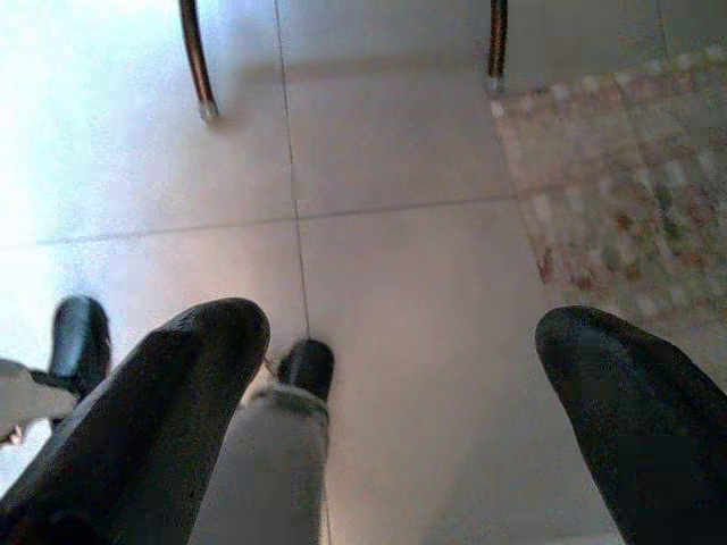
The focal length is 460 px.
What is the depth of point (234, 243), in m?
0.660
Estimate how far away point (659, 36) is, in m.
0.712
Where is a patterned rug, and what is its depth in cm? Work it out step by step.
Position in the image: (617, 156)
Edge pixels: (607, 76), (665, 319)
Size in the image = √((665 − 607)² + (319 − 76)²) = 250 px
Actual size ≈ 38.3 cm
Depth = focal length × actual size ÷ size in the image = 460 × 38.3 ÷ 250 = 70.5 cm
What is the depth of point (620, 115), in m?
0.703
